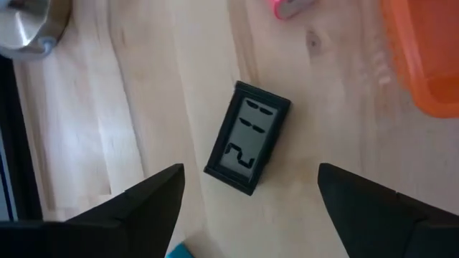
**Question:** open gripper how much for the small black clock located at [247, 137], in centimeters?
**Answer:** ~3.4 cm

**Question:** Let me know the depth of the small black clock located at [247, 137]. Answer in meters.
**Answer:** ~0.141 m

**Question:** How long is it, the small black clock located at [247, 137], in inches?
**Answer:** ~2.4 in

